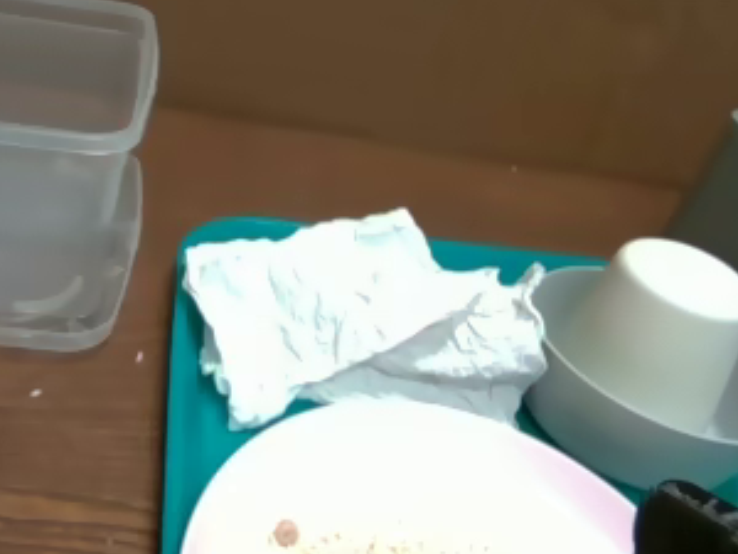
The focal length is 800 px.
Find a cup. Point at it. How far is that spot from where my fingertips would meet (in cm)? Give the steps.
Where the fingertips would meet: at (253, 513), depth ~ 9.5 cm
Cup: at (653, 336), depth ~ 32.3 cm
Ahead = object depth - fingertip depth = 32.3 - 9.5 = 22.8 cm
Right of the fingertips ~ 16.0 cm
Down from the fingertips ~ 0.9 cm
Straight-line distance = sqrt(ahead**2 + right**2 + down**2) = sqrt(22.8**2 + 16.0**2 + 0.9**2) = 27.9 cm
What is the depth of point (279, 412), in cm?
33.3
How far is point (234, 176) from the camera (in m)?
0.53
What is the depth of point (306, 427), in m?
0.31
